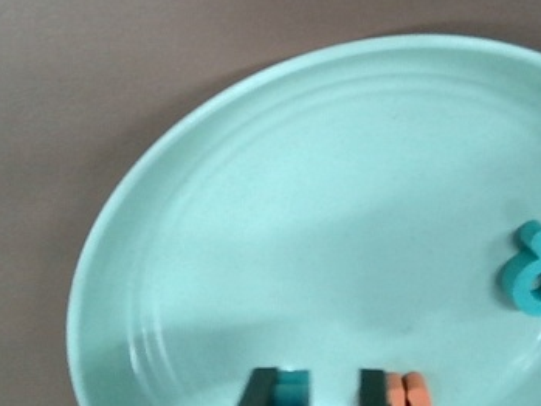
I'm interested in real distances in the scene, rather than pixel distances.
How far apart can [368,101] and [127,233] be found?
0.077 m

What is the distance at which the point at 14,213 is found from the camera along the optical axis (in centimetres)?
19.6

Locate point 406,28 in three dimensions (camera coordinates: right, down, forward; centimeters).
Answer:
(4.0, -5.1, 17.0)

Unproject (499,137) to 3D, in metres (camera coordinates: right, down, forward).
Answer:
(0.069, -0.020, 0.173)

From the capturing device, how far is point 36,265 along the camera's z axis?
0.204 meters

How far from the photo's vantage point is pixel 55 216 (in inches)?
7.75

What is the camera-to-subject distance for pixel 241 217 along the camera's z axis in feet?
0.615

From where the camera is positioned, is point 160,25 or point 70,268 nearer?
point 160,25

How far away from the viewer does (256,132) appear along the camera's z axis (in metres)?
0.170

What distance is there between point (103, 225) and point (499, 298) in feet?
0.431

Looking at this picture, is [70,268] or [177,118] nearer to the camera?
[177,118]

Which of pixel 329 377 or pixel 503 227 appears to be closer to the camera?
pixel 503 227

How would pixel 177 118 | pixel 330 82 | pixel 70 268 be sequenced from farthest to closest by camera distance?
pixel 70 268, pixel 177 118, pixel 330 82

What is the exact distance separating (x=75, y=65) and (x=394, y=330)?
0.132 m

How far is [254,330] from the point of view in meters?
0.206

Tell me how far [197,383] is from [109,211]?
0.256ft

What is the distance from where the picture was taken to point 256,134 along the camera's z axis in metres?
0.171

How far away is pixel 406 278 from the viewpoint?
198 mm

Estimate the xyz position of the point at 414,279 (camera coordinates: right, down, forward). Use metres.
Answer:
(0.049, 0.026, 0.199)

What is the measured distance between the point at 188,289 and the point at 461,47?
11.1 centimetres

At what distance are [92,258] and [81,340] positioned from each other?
0.029m

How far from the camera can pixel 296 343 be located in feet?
0.687

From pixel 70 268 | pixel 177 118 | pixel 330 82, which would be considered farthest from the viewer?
pixel 70 268
